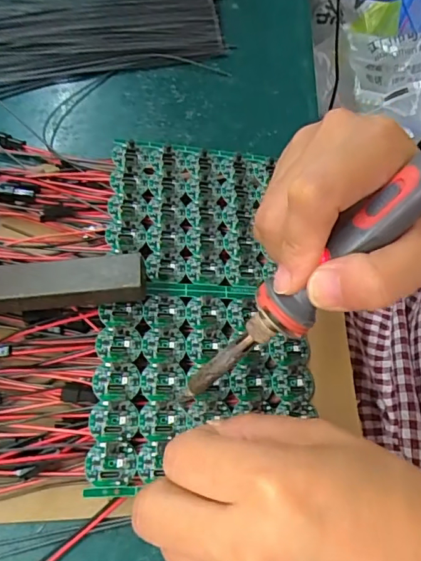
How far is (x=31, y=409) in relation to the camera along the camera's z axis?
0.768 feet

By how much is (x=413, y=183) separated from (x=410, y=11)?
1.260 meters

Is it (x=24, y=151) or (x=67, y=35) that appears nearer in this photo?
(x=24, y=151)

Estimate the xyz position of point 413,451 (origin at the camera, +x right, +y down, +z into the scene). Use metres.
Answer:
(0.133, 0.113, 0.311)

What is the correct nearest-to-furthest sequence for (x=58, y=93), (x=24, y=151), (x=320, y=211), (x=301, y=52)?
(x=320, y=211), (x=24, y=151), (x=58, y=93), (x=301, y=52)

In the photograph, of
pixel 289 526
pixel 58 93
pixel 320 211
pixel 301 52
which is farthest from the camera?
pixel 301 52

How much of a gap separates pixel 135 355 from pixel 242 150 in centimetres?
17.1

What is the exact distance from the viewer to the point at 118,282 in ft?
0.762

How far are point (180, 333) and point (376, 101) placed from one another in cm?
64.5

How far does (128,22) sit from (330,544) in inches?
14.54

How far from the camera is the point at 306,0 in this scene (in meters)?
0.435

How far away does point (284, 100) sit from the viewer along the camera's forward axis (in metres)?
0.358

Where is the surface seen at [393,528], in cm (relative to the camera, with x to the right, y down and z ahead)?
(5.7, 7.8, 14.8)

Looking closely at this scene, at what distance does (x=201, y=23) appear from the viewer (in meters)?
0.377

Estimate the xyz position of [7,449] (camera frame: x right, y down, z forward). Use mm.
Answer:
(-88, 74, 218)

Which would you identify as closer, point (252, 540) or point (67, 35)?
point (252, 540)

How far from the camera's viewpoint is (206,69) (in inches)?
14.59

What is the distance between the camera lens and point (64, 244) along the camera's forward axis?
27.5 cm

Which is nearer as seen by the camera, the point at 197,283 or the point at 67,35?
the point at 197,283

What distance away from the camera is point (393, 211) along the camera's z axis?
0.175 meters

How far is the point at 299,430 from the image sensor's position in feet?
0.621

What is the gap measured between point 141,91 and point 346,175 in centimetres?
23.6

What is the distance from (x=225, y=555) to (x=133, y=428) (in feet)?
0.289
